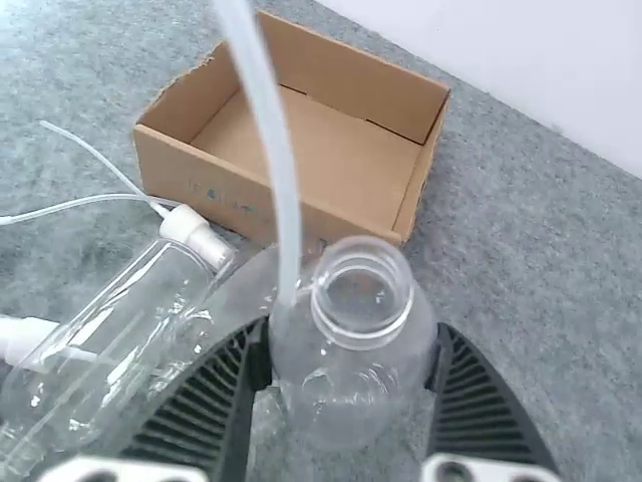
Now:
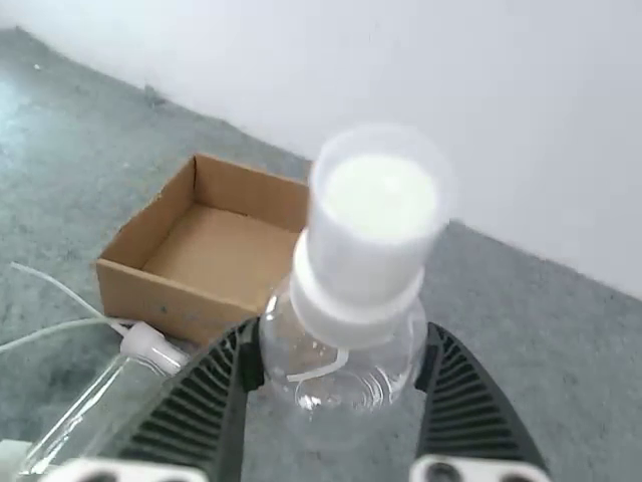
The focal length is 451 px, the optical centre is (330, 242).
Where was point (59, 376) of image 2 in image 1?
[93, 252]
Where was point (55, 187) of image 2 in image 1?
[95, 39]
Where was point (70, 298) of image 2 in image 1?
[107, 169]
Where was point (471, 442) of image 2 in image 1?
on the gripper
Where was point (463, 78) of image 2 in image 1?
out of view
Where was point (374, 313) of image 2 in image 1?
moved
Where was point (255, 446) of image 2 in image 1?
hidden
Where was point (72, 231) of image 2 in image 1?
[112, 92]
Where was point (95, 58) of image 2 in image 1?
out of view
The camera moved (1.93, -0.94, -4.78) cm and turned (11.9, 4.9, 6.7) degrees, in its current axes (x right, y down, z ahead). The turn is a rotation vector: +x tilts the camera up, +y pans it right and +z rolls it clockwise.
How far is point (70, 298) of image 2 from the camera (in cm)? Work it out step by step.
Same point in image 1: (107, 169)
Lens distortion: small
Corrected for the turn = (107, 169) rotated by (-11.9, -4.9, -6.7) degrees = (56, 292)
Parallax in x = 56 - 70 = -14 px
Pixels from centre = 56 - 330 = -274 px
Depth = (focal length * move right - pixels from centre * move ahead) / parallax = (451 * 1.93 - (-274) * (-4.78)) / (-14) = (870.43 - 1309.72) / (-14) = -439.29 / (-14) = 31.4 cm
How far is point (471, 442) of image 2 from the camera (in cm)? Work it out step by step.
Same point in image 1: it moves with the camera, so can't triangulate
Estimated depth ~ 8.6 cm
